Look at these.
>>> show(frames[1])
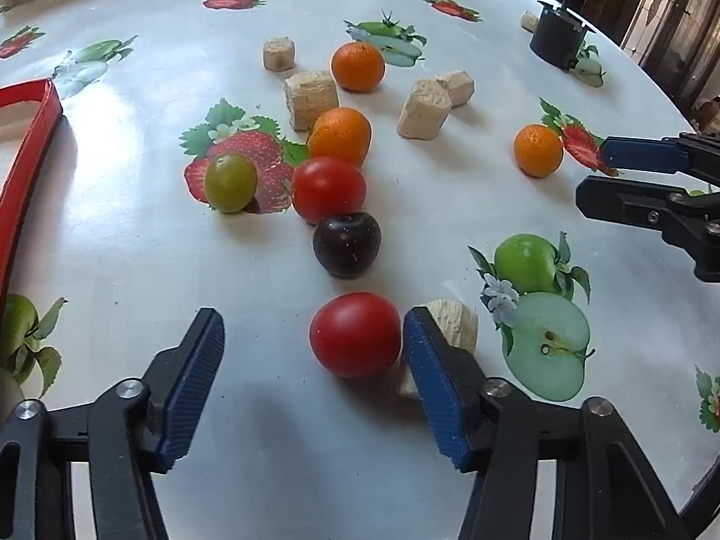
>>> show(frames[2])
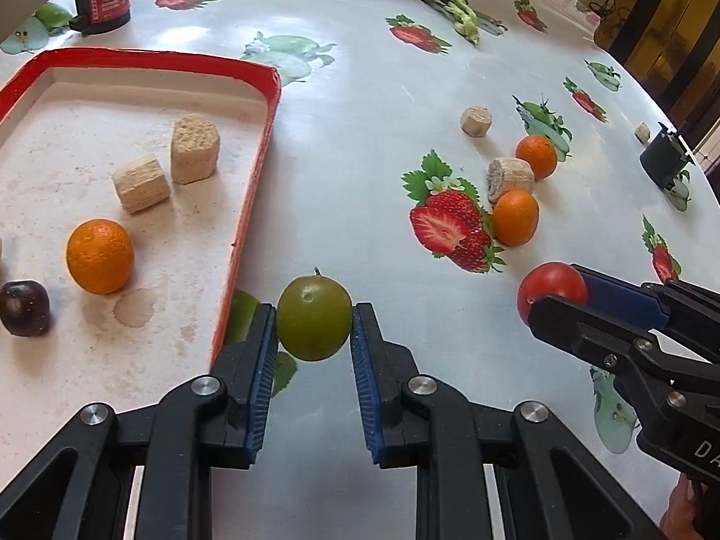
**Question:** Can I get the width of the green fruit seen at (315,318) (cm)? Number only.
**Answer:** 2.4

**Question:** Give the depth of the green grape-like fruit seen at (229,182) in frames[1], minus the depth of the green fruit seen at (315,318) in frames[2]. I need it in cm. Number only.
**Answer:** 5.1

